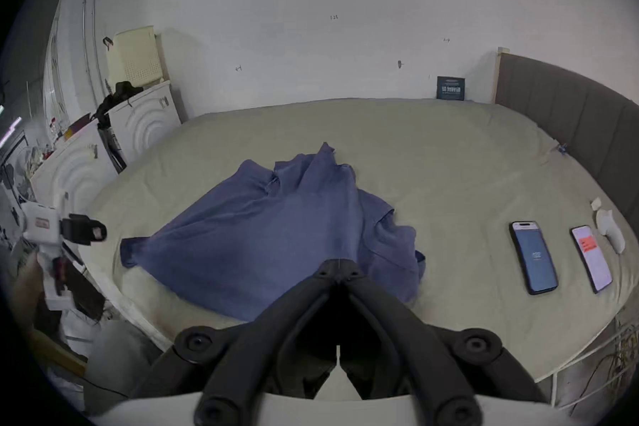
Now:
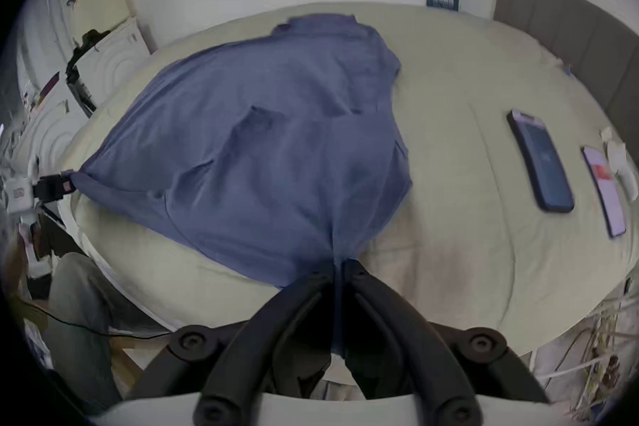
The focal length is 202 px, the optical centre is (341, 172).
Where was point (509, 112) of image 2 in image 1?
[510, 224]
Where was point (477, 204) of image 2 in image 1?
[484, 302]
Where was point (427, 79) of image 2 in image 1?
[450, 208]
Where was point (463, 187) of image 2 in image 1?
[476, 293]
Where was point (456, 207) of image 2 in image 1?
[471, 306]
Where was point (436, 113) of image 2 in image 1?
[458, 240]
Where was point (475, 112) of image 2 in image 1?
[484, 232]
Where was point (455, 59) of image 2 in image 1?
[469, 177]
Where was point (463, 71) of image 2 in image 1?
[476, 191]
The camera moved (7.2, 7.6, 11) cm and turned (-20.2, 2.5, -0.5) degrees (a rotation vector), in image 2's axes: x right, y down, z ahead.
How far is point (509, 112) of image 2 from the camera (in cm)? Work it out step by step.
Match in image 1: (510, 224)
Lens distortion: too large to triangulate
Depth by eye ~ 21.6 cm
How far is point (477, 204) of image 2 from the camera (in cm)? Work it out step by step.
Match in image 1: (484, 302)
Lens distortion: too large to triangulate
Depth by eye ~ 15.3 cm
